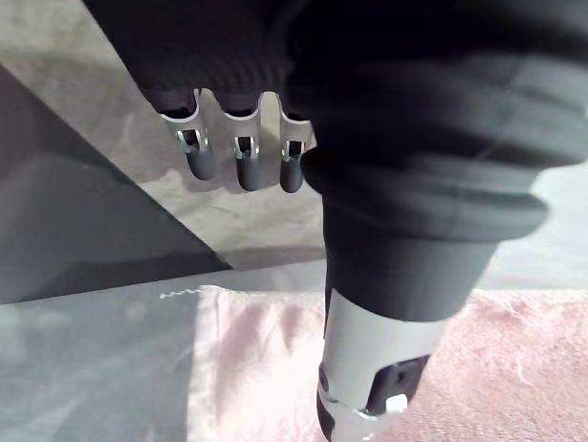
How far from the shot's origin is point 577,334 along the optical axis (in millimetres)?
172

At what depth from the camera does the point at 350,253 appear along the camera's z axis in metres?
0.064

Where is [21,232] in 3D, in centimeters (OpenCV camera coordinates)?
(-22.8, 0.9, 25.1)

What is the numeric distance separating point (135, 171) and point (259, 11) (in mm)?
155

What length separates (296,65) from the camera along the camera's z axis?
63mm

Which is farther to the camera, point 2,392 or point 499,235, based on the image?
point 2,392

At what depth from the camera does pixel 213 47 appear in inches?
2.88

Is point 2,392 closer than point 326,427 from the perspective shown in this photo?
No

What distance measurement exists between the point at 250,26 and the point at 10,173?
20.8 cm

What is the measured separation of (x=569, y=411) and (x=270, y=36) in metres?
0.239

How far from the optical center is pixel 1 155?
17.4 cm

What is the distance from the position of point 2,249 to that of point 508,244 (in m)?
0.439

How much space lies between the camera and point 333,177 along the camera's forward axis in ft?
0.198

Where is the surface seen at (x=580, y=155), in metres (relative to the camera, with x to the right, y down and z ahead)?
(0.058, -0.013, 0.056)

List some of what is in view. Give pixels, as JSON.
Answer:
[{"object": "towel", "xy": [249, 362]}]

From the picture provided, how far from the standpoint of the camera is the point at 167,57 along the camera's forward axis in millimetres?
79

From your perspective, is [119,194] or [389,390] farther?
[119,194]

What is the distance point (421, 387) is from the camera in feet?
0.566
